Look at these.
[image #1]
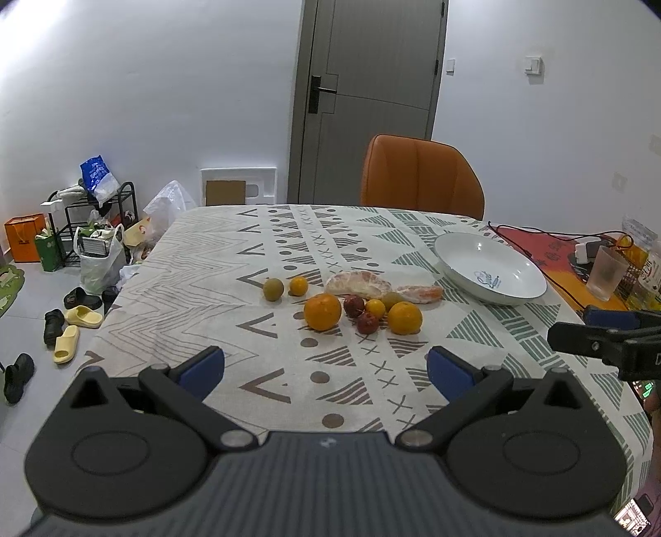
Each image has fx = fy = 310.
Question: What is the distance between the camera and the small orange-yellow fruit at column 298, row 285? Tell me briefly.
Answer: Roughly 0.377 m from the viewpoint.

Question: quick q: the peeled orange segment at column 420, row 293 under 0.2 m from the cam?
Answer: No.

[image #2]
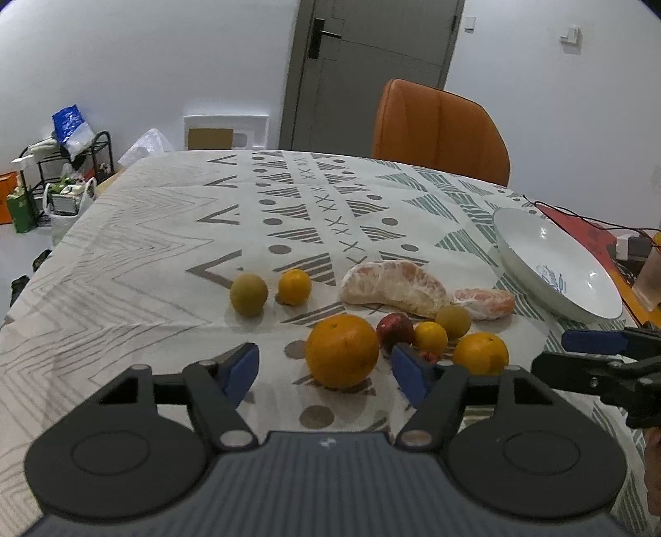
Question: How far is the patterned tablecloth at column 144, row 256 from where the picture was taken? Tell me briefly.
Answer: Maybe 0.217 m.

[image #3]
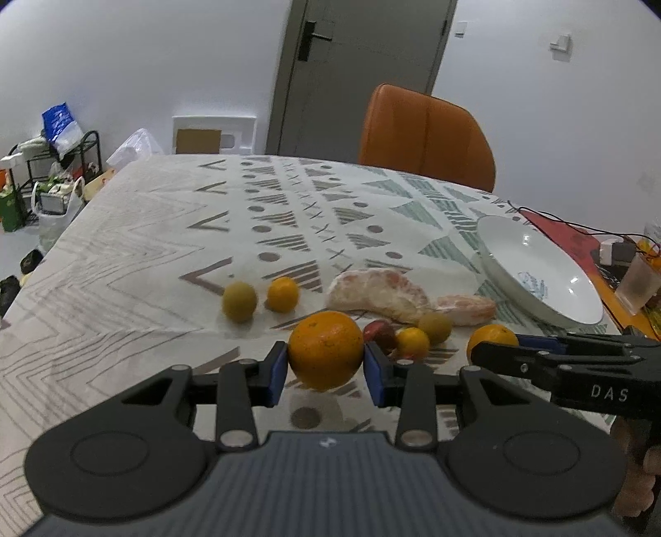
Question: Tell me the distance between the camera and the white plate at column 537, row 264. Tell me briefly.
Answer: Somewhere near 0.361 m.

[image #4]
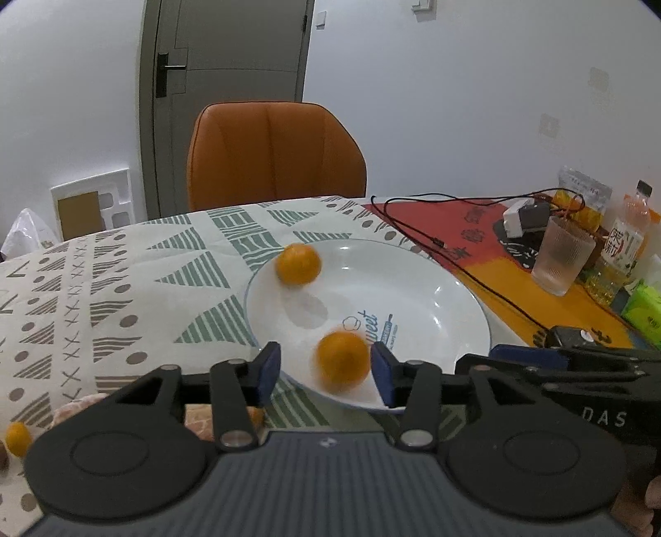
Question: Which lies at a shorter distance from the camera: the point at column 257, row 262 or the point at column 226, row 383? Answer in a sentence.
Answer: The point at column 226, row 383 is closer to the camera.

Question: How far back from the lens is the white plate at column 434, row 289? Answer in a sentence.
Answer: It's about 0.293 m away.

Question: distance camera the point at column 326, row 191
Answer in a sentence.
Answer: It's about 0.787 m away.

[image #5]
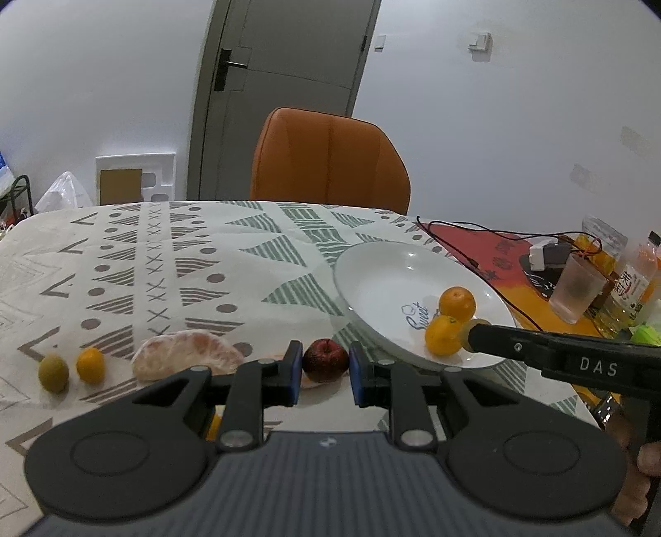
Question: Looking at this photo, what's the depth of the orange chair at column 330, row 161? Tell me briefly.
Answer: Close to 0.786 m.

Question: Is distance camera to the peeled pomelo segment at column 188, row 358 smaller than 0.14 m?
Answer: No.

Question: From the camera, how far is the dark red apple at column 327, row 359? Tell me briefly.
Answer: Roughly 0.136 m from the viewpoint.

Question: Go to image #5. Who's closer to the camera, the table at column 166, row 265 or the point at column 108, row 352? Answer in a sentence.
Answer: The point at column 108, row 352 is closer.

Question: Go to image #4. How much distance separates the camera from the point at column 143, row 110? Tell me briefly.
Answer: Roughly 1.128 m.

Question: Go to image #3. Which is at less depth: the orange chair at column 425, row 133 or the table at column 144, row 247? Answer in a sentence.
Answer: The table is closer.

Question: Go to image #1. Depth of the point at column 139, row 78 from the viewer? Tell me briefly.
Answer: 1.246 m, roughly.

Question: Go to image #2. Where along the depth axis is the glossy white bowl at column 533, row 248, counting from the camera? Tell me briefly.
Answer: 0.344 m or so.

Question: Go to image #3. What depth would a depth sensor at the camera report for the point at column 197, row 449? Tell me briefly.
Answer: Depth: 0.052 m.

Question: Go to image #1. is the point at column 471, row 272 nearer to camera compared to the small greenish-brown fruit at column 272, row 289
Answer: No.

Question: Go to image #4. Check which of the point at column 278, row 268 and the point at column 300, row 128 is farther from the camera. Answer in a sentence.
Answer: The point at column 300, row 128 is further.

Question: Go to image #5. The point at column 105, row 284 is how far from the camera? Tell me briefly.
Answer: Roughly 0.241 m.

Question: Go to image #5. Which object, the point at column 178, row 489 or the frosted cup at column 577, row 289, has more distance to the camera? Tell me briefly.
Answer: Probably the frosted cup at column 577, row 289.

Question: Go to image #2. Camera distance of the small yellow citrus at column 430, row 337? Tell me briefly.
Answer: Estimated at 0.186 m.

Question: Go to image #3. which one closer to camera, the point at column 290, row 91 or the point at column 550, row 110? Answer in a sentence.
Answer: The point at column 550, row 110 is the nearer one.

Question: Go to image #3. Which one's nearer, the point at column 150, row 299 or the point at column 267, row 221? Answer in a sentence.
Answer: The point at column 150, row 299 is closer.

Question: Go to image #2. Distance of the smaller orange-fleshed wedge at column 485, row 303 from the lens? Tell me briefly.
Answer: Somewhere near 0.221 m.

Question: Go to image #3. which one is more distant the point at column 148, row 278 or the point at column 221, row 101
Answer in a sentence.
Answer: The point at column 221, row 101 sits farther back.

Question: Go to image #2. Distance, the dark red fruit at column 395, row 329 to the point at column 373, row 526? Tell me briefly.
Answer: About 0.153 m, straight-line.

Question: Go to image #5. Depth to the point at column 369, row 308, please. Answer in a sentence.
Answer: Its depth is about 0.306 m.

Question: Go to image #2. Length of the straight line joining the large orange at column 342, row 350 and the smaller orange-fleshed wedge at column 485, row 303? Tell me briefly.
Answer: Estimated: 0.136 m.

